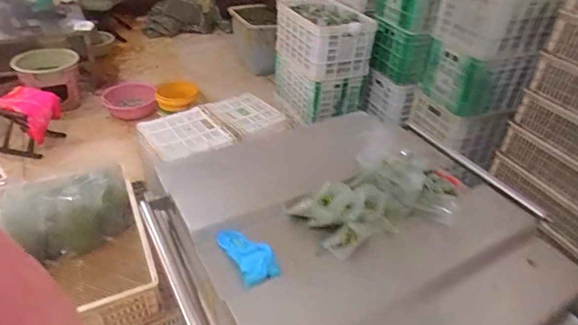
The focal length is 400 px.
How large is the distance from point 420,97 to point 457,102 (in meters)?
0.211

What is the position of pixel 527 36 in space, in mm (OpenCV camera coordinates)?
(1109, -586, 1838)

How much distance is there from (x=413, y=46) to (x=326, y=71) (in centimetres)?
53.0

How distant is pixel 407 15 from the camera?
225.7cm

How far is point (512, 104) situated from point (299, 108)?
4.038 ft

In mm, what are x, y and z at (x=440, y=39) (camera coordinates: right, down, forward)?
(820, -666, 2148)

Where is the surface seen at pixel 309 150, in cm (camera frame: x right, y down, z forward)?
(6.3, -3.5, 119.4)

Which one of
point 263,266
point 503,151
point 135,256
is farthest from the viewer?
point 503,151

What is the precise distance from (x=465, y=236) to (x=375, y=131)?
1.539 ft

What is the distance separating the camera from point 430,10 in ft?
7.133

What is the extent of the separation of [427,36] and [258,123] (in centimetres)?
108.6

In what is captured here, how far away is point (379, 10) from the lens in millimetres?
2353

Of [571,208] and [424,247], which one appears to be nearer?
[424,247]

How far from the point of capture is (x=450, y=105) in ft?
7.240

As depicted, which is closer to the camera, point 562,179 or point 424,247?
point 424,247

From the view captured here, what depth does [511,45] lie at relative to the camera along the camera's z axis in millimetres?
1822

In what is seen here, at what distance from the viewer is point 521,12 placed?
5.840 ft

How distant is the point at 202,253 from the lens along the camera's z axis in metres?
0.741

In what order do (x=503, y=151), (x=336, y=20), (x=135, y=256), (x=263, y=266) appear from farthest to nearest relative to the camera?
1. (x=336, y=20)
2. (x=503, y=151)
3. (x=135, y=256)
4. (x=263, y=266)

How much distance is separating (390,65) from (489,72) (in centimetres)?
61.0

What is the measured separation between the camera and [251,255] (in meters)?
0.728

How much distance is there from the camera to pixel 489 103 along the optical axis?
2.147 m

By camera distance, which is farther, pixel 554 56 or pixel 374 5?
pixel 374 5
